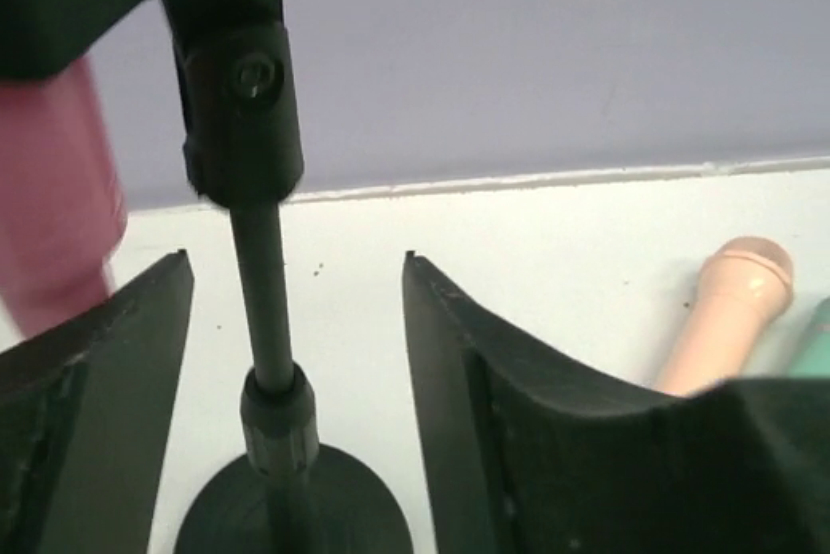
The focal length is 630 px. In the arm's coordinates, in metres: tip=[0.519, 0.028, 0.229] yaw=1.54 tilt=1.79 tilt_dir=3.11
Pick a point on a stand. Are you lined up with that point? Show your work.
Stand: pixel (296, 505)
Going straight down, the gripper lands at: (296, 273)
Error right in the picture ~ -0.004 m
Error up in the picture ~ 0.008 m, ignoring height (the point only appears below the landing spot because of the viewpoint)
Picture right, in the arm's axes = (cos(yaw), sin(yaw)) = (cos(1.54), sin(1.54)) = (0.031, 1.000)
Picture up, in the arm's axes = (-sin(yaw), cos(yaw)) = (-1.000, 0.031)
Move = error right * picture right + error up * picture up = -0.004 * (0.031, 1.000) + 0.008 * (-1.000, 0.031) = (-0.008, -0.004) m
Goal = tip + move = (0.519, 0.028) + (-0.008, -0.004) = (0.511, 0.024) m
Length of the move = sqrt((-0.008)**2 + (-0.004)**2) = 0.009 m
Lined up (within 0.02 m)? 0.009 < 0.02, so yes
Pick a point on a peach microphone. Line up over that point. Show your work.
Peach microphone: pixel (743, 291)
Going straight down, the gripper lands at: (296, 273)
Error right in the picture ~ 0.249 m
Error up in the picture ~ 0.142 m, ignoring height (the point only appears below the landing spot because of the viewpoint)
Picture right, in the arm's axes = (cos(yaw), sin(yaw)) = (cos(1.54), sin(1.54)) = (0.031, 1.000)
Picture up, in the arm's axes = (-sin(yaw), cos(yaw)) = (-1.000, 0.031)
Move = error right * picture right + error up * picture up = 0.249 * (0.031, 1.000) + 0.142 * (-1.000, 0.031) = (-0.134, 0.253) m
Goal = tip + move = (0.519, 0.028) + (-0.134, 0.253) = (0.385, 0.281) m
Length of the move = sqrt((-0.134)**2 + 0.253**2) = 0.286 m
Lined up already (within 0.02 m)? 0.286 >= 0.02, so no
